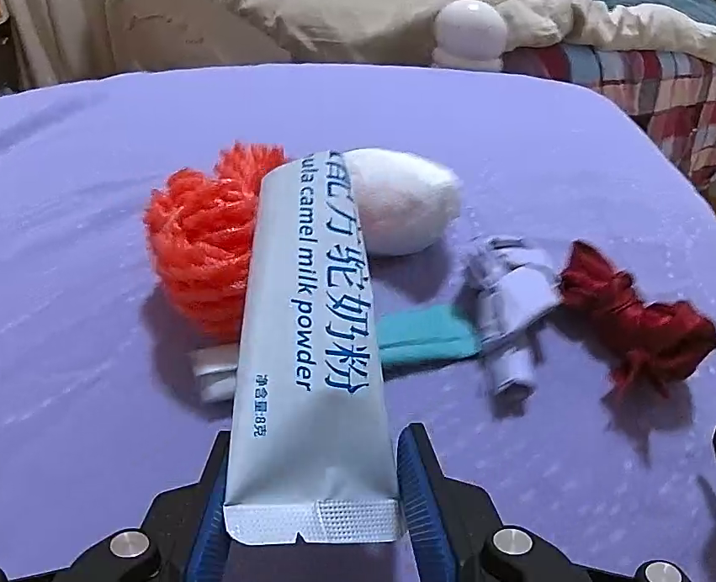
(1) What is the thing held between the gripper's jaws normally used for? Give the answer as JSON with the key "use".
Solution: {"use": "holding a single serving of camel milk powder for making a drink"}
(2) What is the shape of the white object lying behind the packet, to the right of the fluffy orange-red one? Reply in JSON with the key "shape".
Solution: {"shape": "rounded, like an egg"}
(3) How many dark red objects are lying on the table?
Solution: Just one
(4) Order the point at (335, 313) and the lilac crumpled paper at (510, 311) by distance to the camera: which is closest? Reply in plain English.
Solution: It's the point at (335, 313).
